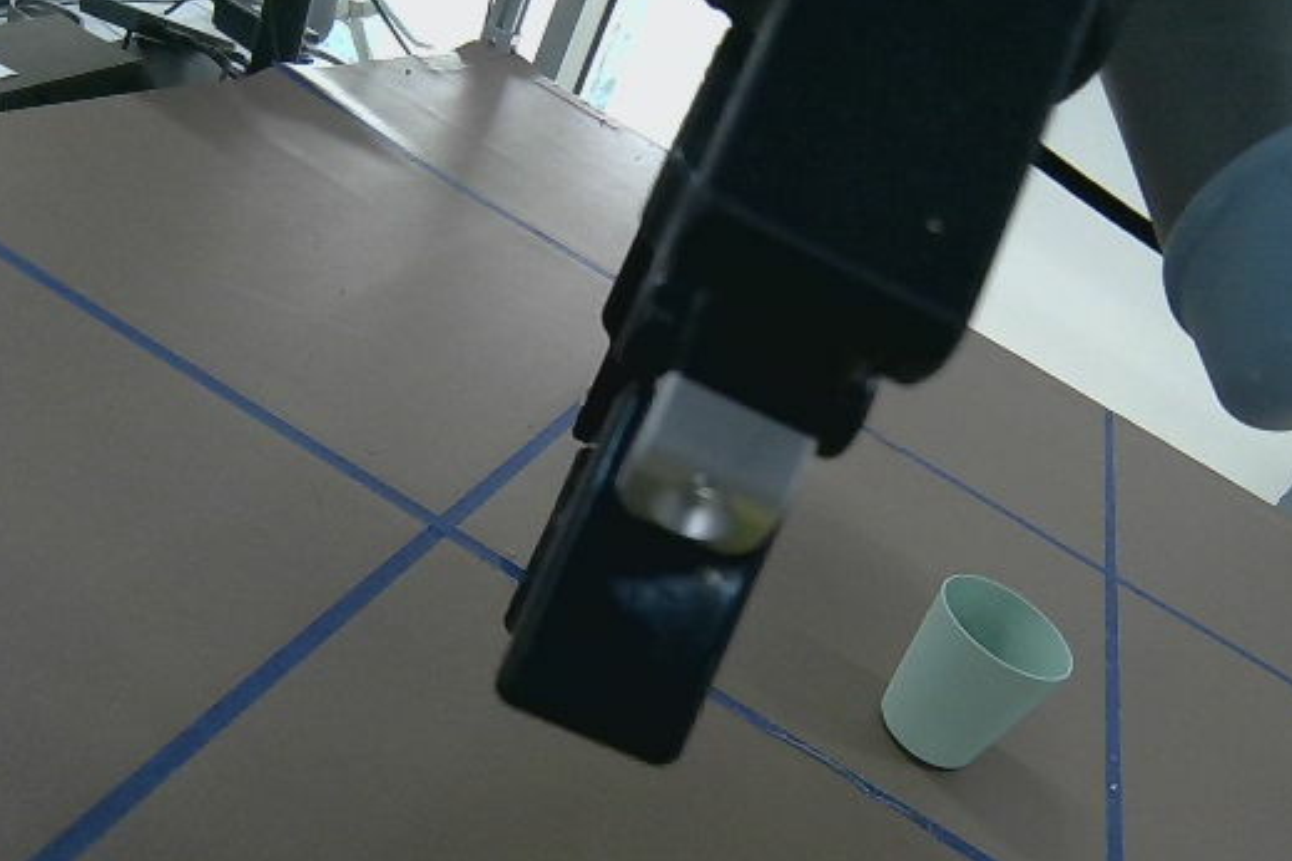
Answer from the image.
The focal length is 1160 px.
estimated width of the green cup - 7 centimeters
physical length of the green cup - 11 centimeters
